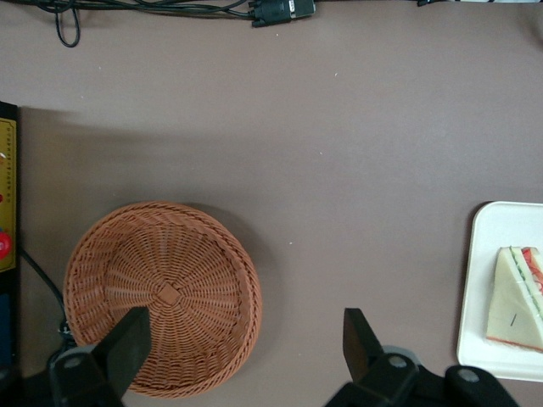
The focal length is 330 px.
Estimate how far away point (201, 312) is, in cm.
50.3
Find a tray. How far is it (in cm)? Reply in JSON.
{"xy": [502, 224], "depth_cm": 47.4}
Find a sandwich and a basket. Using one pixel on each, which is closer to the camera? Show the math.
Sandwich: pixel (515, 314), depth ≈ 43.4 cm
Basket: pixel (161, 256), depth ≈ 49.7 cm
Depths: 43.4 < 49.7
Answer: sandwich
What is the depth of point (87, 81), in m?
0.496
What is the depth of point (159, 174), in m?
0.503
